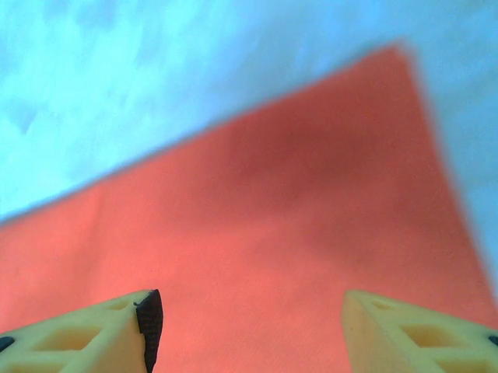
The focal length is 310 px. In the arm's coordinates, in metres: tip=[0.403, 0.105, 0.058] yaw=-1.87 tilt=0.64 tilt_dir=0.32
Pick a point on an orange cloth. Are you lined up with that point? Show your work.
Orange cloth: at (264, 225)
Spot straight below the gripper: (293, 272)
Gap right in the image ≈ -0.014 m
Gap up in the image ≈ 0.021 m
Image right, in the arm's axes = (cos(yaw), sin(yaw)) = (cos(-1.87), sin(-1.87)) = (-0.295, -0.956)
Image up, in the arm's axes = (-sin(yaw), cos(yaw)) = (0.956, -0.295)
Move = gap right * image right + gap up * image up = -0.014 * (-0.295, -0.956) + 0.021 * (0.956, -0.295) = (0.024, 0.007) m
New position = tip + move = (0.403, 0.105) + (0.024, 0.007) = (0.427, 0.112) m
Length of the move = sqrt(0.024^2 + 0.007^2) = 0.025 m
Lined up (within 0.02 m)? 0.025 >= 0.02, so no
